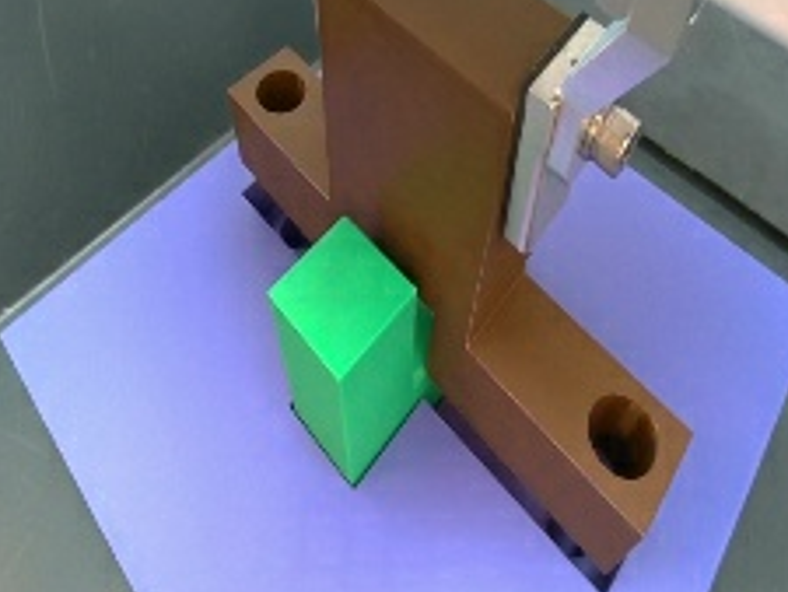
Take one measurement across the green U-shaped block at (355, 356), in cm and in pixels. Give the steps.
Physical size ≈ 5.9 cm
Opposite edges: (280, 280), (408, 409)
Size in the image = √((408 − 280)² + (409 − 280)²) = 182 px
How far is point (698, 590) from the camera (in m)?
0.17
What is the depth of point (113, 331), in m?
0.21
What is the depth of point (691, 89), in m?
0.32
